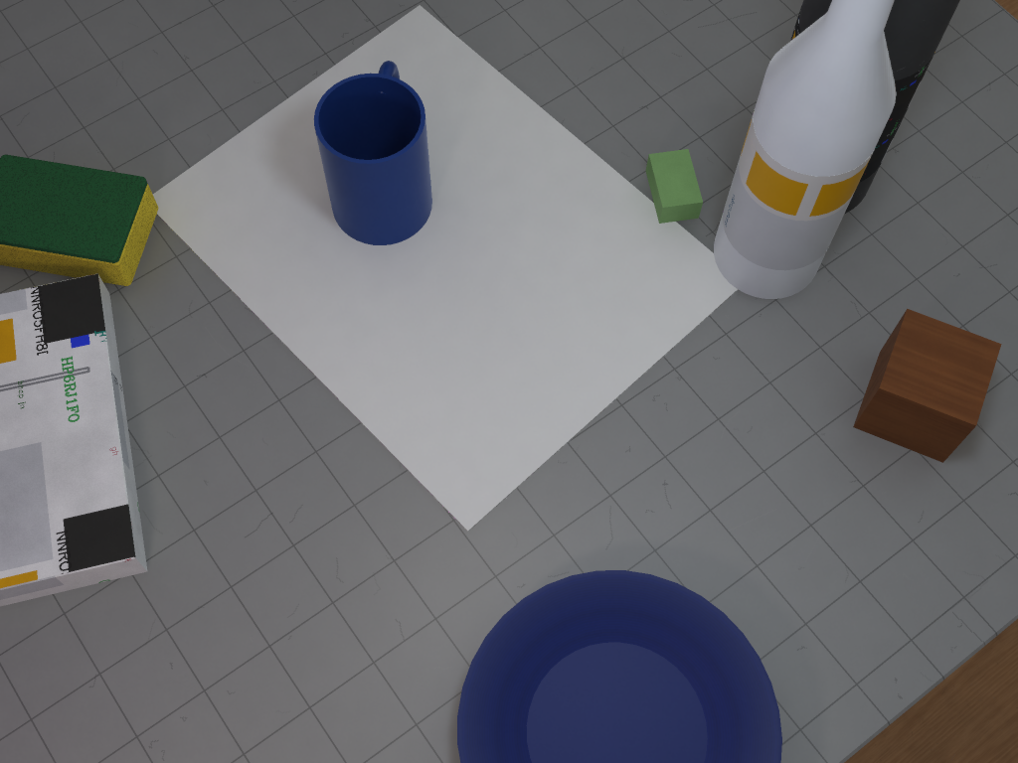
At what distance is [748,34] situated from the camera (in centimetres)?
97.4

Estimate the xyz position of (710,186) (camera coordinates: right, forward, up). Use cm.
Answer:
(14.9, 91.2, 14.4)

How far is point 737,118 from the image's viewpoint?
3.079ft

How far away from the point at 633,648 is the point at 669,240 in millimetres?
298

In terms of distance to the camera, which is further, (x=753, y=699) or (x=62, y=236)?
(x=62, y=236)

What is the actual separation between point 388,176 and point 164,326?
0.633 feet

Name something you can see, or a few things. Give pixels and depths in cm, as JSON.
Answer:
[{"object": "sponge", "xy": [73, 219], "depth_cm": 84.5}, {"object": "block", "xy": [674, 186], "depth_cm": 88.3}]

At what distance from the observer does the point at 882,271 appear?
0.88 meters

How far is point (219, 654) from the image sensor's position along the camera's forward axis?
760mm

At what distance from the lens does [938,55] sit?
38.06 inches

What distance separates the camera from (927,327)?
792mm

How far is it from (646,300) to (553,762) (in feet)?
1.06

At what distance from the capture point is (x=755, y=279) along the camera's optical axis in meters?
0.85

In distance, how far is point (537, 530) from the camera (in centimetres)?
79.7

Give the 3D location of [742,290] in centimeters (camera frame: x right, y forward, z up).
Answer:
(16.4, 87.0, 6.4)

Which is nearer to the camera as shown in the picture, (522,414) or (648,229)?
(522,414)

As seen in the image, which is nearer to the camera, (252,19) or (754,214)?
(754,214)

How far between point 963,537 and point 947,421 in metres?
0.08
